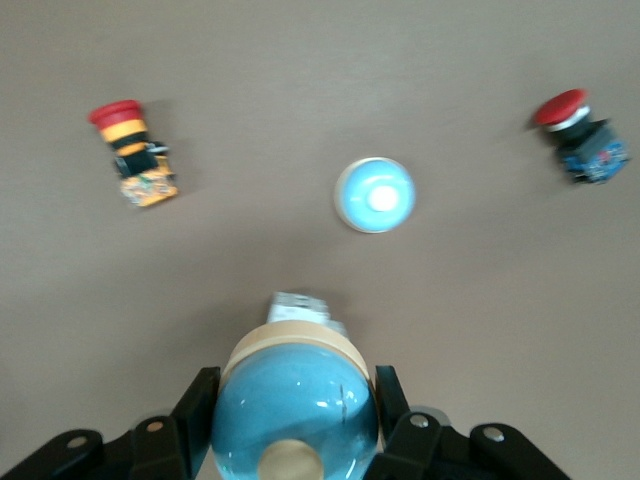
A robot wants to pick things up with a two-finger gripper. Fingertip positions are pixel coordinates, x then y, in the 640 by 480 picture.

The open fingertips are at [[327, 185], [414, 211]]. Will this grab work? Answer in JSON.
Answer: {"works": true}

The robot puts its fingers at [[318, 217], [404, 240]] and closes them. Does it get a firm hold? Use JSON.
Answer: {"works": false, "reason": "slips"}

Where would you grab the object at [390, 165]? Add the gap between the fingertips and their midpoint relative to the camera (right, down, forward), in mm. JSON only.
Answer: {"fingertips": [[357, 240], [390, 149]], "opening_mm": 81, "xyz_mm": [44, -39, 328]}

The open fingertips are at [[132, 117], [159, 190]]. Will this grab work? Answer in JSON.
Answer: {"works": false, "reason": "too_narrow"}

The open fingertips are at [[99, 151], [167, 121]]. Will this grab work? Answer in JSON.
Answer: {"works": true}

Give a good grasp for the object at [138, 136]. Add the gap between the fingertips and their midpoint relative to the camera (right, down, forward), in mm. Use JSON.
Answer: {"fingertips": [[111, 167], [180, 141]], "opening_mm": 60, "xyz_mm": [-141, -70, 309]}

